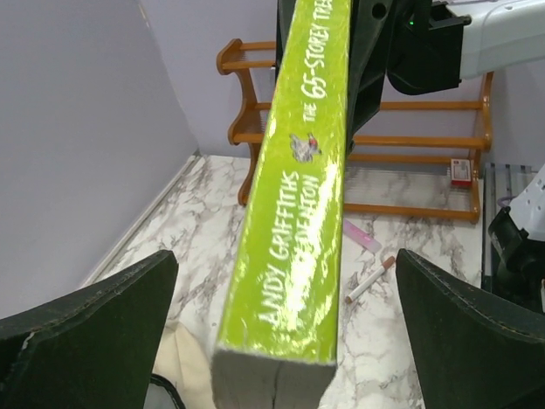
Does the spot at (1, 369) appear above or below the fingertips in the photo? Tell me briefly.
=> In the photo, the spot at (1, 369) is below the fingertips.
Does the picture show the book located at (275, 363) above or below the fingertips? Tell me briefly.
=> In the picture, the book located at (275, 363) is below the fingertips.
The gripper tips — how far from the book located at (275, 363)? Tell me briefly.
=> The distance separating the book located at (275, 363) from the fingertips is 7.8cm.
